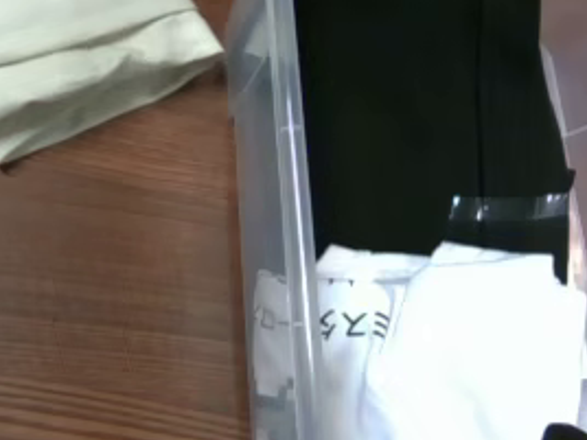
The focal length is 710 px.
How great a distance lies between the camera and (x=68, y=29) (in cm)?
36.9

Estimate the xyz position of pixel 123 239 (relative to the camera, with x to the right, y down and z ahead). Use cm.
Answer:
(-9.6, 1.1, 39.2)

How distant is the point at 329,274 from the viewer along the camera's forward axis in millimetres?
365

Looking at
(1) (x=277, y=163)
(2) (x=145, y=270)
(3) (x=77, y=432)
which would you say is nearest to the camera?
(1) (x=277, y=163)

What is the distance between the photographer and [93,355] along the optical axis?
36.9cm

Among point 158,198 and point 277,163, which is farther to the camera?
point 158,198

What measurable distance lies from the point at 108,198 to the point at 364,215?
5.60 inches

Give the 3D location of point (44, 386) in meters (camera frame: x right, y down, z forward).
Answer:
(-0.129, 0.087, 0.356)

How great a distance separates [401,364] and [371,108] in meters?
0.14

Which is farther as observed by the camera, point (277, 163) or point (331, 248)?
point (331, 248)

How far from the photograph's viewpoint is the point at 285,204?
280 millimetres

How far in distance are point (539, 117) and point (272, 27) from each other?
0.642 feet

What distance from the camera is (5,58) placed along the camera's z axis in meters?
0.35

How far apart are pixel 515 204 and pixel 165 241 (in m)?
0.19

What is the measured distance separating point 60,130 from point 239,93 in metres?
0.10

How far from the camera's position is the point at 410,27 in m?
0.41

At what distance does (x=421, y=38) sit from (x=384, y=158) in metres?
0.07

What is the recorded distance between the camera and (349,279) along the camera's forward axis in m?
0.37

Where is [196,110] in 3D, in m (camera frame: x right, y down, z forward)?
(-0.060, -0.067, 0.428)

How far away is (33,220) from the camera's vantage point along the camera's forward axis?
1.234ft

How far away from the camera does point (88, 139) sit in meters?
0.40

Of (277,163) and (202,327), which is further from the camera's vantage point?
(202,327)

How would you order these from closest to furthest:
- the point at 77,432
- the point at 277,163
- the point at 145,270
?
1. the point at 277,163
2. the point at 77,432
3. the point at 145,270
